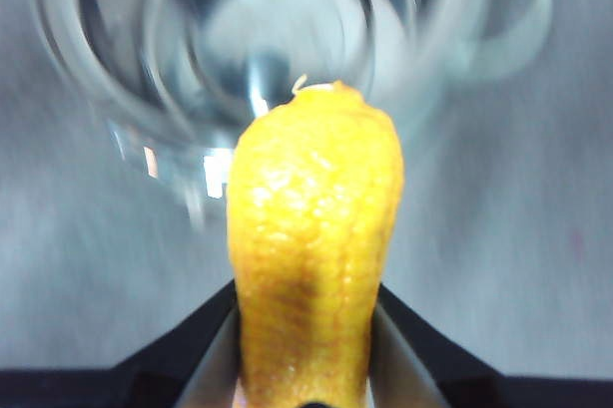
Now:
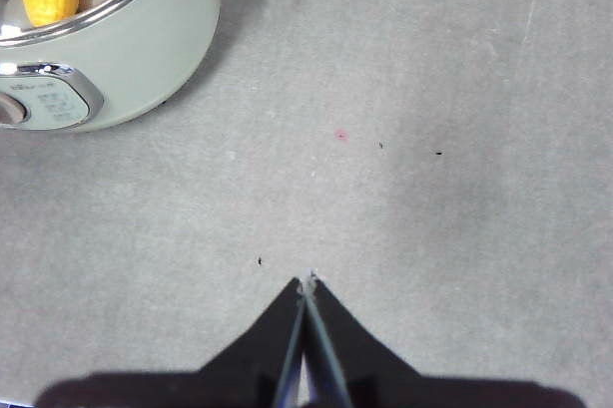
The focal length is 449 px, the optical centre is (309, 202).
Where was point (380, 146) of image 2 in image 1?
out of view
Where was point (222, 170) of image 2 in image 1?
[419, 253]
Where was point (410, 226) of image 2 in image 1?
out of view
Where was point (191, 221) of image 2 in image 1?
hidden
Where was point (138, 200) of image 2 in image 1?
hidden
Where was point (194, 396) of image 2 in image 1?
on the gripper
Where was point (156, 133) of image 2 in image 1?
hidden
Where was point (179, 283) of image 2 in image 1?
hidden
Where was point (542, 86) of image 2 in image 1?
out of view
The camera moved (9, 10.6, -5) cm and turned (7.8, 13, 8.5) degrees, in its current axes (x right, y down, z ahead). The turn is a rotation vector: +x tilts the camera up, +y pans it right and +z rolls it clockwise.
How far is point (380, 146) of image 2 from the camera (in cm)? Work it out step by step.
Same point in image 1: out of view, so can't triangulate
Depth by eye: about 40.7 cm
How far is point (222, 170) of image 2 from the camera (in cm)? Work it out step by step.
Same point in image 1: (419, 253)
Lens distortion: small
Corrected for the turn = (419, 253) rotated by (-7.8, -13, -8.5) degrees = (327, 304)
Shift in y = 304 - 170 = 134 px
Pixels from centre = 304 - 202 = 102 px
Depth = (focal length * move down - pixels from centre * move ahead) / shift = (449 * 10.6 - 102 * (-5)) / 134 = (4759.4 - (-510)) / 134 = 5269.4 / 134 = 39.3 cm
